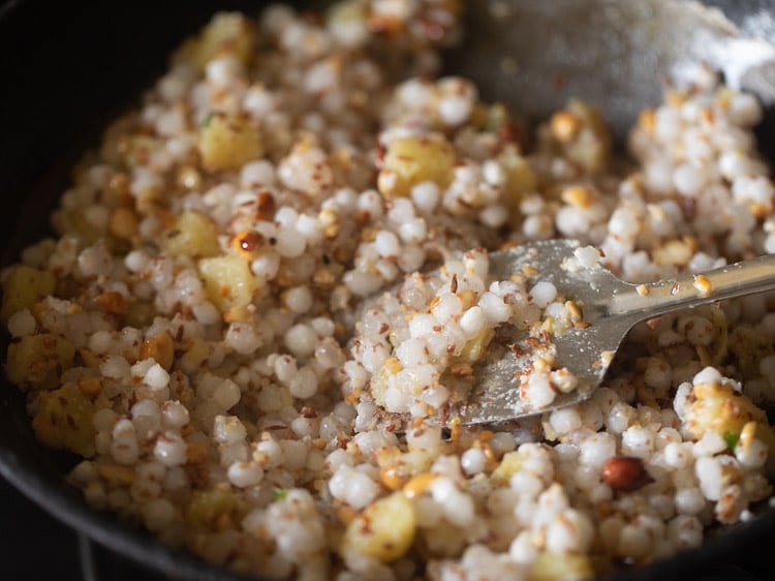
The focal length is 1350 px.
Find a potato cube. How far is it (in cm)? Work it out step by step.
Position in the image: (415, 164)
Edges: (377, 180), (454, 149)
Apparent span = √((454 − 377)² + (180 − 149)²) = 83 px
Real span ≈ 1.6 cm
Depth = focal length × real span / apparent span = 1350 × 1.6 / 83 = 26.0 cm
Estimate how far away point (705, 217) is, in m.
0.27
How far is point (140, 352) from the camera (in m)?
0.24
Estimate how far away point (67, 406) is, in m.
0.23
